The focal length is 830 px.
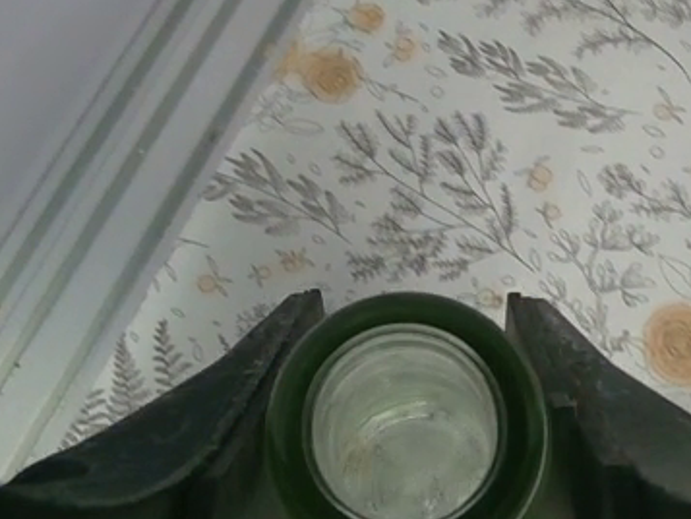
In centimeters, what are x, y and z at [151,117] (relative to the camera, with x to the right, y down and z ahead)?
(-10.2, -7.7, 45.8)

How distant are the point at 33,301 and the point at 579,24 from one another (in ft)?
1.029

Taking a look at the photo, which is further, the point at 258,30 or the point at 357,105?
the point at 258,30

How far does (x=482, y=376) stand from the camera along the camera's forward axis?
0.347 ft

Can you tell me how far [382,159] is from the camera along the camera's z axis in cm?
41.9

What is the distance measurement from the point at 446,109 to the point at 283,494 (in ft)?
1.128

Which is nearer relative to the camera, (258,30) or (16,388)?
(16,388)

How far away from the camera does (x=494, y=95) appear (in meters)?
0.422

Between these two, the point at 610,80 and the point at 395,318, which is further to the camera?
the point at 610,80

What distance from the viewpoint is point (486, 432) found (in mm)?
104

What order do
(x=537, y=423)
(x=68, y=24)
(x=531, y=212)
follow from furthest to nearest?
1. (x=68, y=24)
2. (x=531, y=212)
3. (x=537, y=423)

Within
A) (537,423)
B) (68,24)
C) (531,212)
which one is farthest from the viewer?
(68,24)

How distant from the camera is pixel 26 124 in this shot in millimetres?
441

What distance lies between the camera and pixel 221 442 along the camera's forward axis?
8.3cm

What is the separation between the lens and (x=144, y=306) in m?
0.412

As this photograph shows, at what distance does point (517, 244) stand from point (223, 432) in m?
0.332

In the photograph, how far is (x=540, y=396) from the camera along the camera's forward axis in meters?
0.103

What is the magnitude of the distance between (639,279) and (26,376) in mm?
300

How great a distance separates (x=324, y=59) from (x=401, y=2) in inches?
2.07

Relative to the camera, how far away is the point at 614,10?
0.428 meters

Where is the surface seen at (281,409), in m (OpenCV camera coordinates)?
(-0.007, 0.018, 0.101)

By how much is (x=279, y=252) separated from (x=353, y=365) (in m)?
0.306

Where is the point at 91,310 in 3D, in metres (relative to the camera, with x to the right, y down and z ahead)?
(-0.122, 0.024, 0.425)
